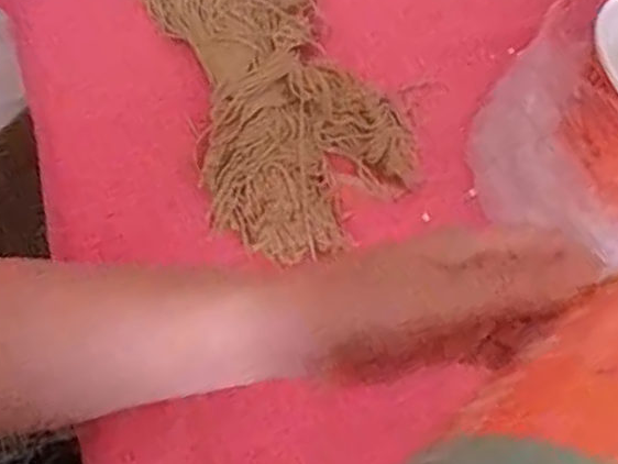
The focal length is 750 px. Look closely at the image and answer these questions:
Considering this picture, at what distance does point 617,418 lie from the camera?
0.607ft

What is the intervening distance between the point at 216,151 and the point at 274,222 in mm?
60

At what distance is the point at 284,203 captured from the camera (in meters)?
0.45

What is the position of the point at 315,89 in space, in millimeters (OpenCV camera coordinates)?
(4, -96, 496)

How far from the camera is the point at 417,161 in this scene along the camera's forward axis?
1.650ft

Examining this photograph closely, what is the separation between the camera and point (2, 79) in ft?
2.87

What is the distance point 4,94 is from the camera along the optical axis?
0.87 metres

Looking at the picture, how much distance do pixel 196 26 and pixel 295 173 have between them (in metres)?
0.14

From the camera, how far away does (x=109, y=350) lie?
32.6cm

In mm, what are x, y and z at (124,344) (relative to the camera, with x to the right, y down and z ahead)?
(-78, 46, 324)

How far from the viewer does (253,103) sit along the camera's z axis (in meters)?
0.48

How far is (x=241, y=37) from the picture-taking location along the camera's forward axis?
0.51 meters

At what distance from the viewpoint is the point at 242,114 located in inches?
18.64

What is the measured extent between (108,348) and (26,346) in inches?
1.49

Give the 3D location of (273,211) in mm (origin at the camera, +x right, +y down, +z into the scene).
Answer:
(-22, -13, 449)
